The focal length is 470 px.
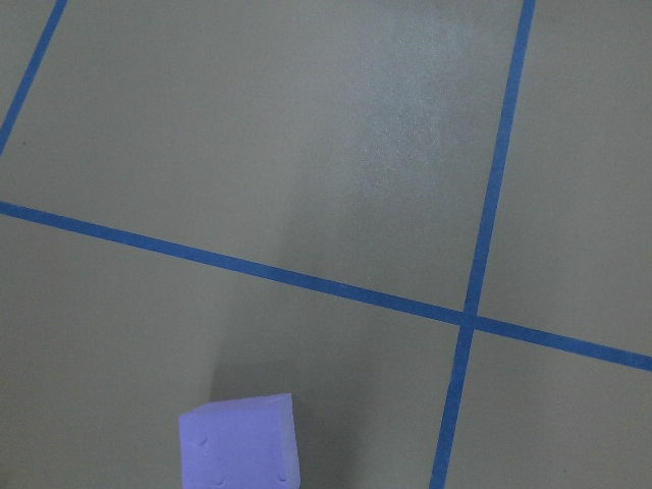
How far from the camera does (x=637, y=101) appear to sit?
0.37 m

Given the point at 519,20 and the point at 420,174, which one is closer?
the point at 420,174

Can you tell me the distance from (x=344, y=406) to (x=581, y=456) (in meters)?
0.17

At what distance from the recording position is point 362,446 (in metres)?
0.33

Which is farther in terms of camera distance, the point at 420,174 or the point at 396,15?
the point at 396,15

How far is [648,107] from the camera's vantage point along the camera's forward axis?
1.219ft

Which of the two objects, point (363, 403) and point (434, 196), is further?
point (434, 196)

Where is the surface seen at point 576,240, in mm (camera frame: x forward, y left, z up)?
(352, -187, 1)

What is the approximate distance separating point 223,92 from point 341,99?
0.324ft

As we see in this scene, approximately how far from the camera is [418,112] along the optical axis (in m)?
0.38

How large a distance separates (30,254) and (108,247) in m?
0.06

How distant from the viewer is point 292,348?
345 millimetres

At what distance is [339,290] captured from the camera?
35.3 cm

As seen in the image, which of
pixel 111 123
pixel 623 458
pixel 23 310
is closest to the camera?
pixel 623 458

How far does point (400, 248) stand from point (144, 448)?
23.6 centimetres

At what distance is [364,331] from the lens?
1.133ft

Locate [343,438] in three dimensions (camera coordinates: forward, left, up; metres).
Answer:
(0.331, -0.012, -0.138)

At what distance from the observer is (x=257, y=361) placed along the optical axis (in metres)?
0.34

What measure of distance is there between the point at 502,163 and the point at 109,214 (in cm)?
31.3

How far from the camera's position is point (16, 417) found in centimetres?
34.3

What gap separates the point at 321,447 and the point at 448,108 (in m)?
0.28

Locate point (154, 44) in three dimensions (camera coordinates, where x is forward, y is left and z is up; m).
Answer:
(0.404, 0.148, 0.171)

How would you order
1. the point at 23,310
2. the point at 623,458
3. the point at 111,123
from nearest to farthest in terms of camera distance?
the point at 623,458, the point at 23,310, the point at 111,123
